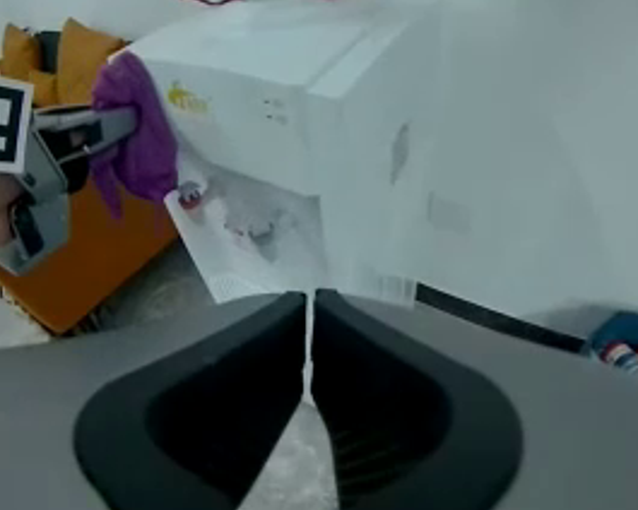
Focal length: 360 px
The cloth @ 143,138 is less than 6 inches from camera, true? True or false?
false
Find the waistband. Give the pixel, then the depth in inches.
waistband not found
